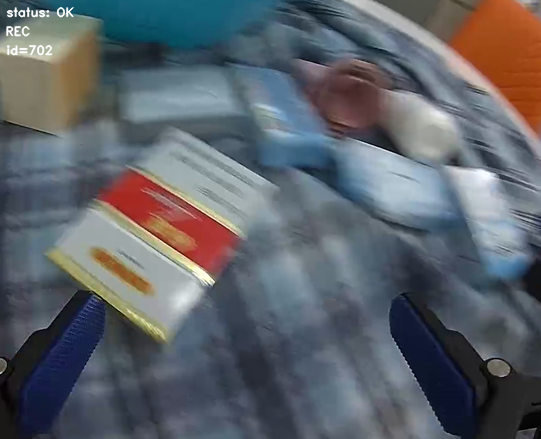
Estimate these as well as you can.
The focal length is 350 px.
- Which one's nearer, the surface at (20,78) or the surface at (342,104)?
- the surface at (20,78)
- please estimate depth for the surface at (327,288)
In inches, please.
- about 6.6in
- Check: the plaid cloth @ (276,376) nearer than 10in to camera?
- yes
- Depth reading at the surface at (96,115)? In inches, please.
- about 7.0in
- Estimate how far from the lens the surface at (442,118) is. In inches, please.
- about 7.8in
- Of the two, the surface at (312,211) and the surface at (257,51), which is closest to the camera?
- the surface at (312,211)
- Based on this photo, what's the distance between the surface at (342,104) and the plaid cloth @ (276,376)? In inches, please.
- about 6.9in
